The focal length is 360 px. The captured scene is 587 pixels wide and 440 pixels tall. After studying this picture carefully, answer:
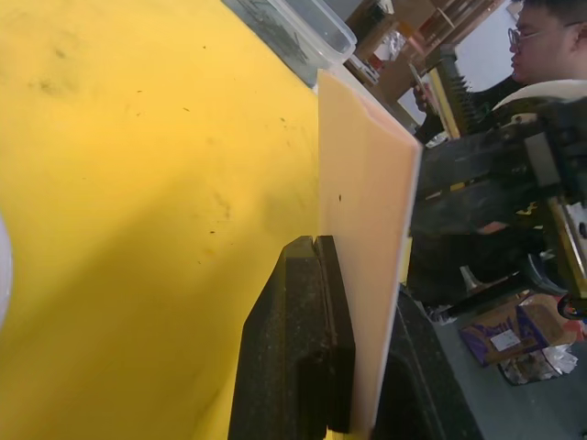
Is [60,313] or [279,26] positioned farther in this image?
[279,26]

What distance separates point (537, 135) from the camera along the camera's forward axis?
127 millimetres

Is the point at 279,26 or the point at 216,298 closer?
the point at 216,298

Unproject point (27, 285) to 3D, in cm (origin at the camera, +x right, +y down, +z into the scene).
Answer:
(-8.5, 2.0, 11.3)

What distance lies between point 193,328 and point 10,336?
0.190ft

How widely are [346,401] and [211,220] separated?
0.13 m

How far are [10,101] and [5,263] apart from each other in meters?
0.08

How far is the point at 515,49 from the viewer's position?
0.85 metres

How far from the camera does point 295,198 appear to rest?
24.1 cm

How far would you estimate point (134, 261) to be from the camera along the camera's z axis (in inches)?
5.55

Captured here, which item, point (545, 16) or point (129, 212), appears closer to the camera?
point (129, 212)

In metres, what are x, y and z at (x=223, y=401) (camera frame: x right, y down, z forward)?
(-0.027, 0.066, 0.133)

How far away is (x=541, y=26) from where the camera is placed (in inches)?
31.07

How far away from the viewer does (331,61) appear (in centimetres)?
37.6

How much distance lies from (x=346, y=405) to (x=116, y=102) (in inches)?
7.17

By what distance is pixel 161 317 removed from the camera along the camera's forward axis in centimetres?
13.5

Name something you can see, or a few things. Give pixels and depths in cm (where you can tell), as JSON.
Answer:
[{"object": "person", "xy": [550, 38], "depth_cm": 78.6}, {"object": "matchbox", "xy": [362, 238]}]

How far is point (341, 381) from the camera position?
6.1 cm
